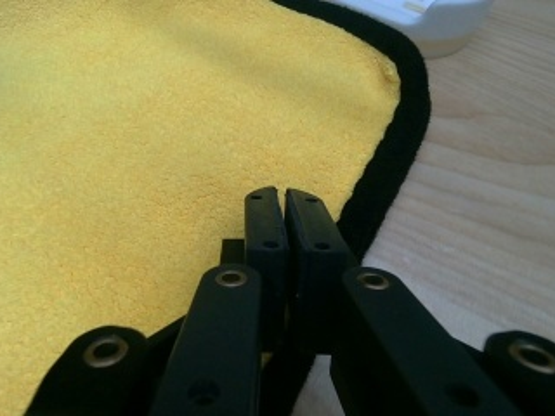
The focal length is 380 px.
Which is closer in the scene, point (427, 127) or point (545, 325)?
point (545, 325)

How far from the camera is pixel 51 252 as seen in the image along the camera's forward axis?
0.088 metres

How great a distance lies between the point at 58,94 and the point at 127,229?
0.199ft

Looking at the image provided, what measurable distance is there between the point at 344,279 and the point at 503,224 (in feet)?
0.283

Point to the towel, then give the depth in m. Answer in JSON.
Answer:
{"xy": [99, 130], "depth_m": 0.111}

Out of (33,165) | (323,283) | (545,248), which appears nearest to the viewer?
(323,283)

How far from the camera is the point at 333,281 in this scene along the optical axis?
0.072 metres

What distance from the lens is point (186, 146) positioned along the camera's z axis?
4.36 inches

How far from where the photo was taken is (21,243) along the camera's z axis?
0.290ft

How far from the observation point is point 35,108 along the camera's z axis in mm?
114

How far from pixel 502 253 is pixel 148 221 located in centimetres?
10.7

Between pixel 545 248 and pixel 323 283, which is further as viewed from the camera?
pixel 545 248

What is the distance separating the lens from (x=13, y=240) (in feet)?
0.291

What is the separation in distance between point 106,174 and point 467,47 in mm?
164

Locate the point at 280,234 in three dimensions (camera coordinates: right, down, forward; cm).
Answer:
(0.0, 0.5, 7.6)

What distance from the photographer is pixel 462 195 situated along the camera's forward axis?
0.434ft

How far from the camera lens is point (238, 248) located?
0.085 metres

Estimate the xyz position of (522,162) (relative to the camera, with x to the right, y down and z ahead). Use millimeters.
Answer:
(88, -17, 143)
